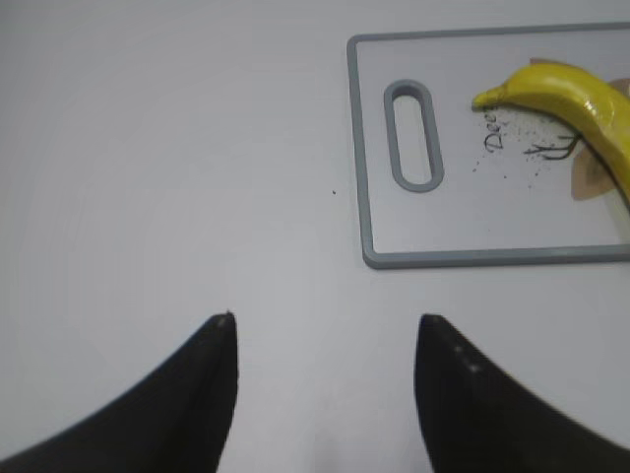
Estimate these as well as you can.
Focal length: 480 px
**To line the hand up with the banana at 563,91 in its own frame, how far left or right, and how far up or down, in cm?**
18.3 centimetres right, then 3.7 centimetres up.

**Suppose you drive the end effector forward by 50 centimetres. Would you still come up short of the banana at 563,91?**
No.

